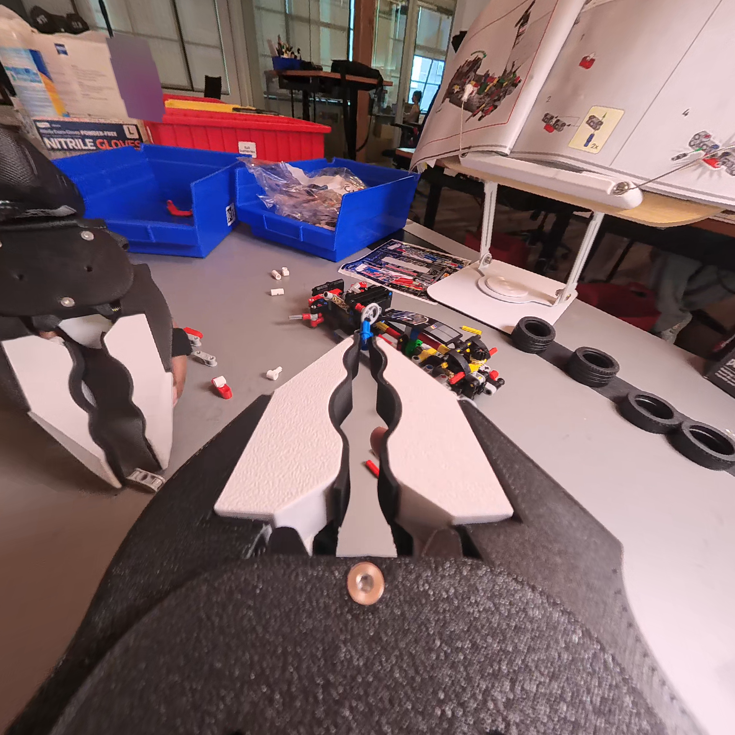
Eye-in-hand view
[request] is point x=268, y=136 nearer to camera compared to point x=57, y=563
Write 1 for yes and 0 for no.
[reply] 0
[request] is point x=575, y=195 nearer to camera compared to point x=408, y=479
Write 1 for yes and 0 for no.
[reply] 0
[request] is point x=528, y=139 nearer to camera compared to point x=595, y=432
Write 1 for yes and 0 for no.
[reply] 0
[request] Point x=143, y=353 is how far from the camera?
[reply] About 19.7 centimetres.
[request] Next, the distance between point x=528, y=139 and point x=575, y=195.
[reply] About 8.6 centimetres.
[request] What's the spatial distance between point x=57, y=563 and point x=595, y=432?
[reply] About 38.8 centimetres.
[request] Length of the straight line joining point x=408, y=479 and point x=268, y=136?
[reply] About 92.4 centimetres.
